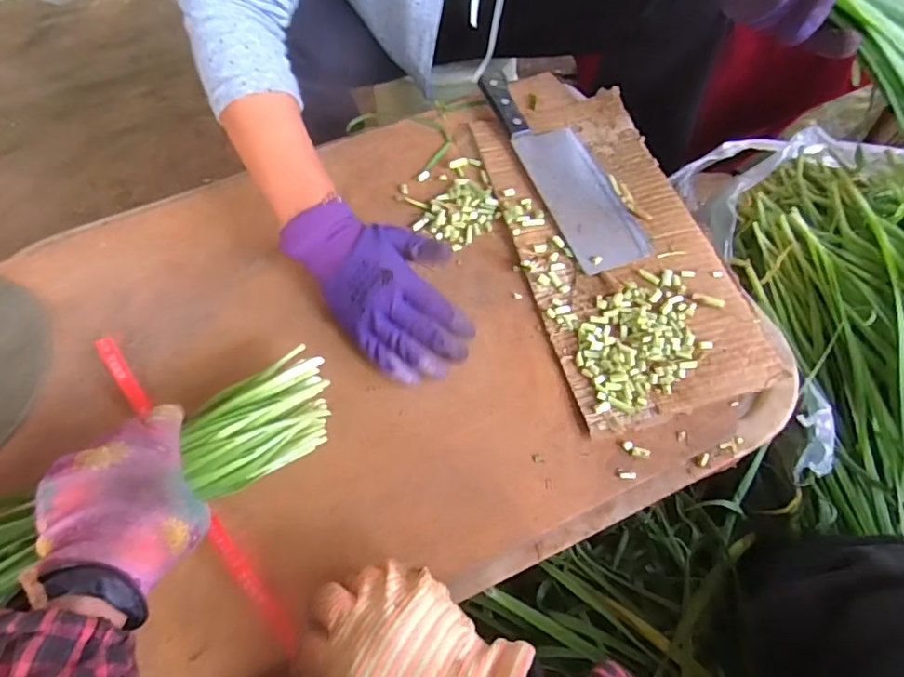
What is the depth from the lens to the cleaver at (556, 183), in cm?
52.6
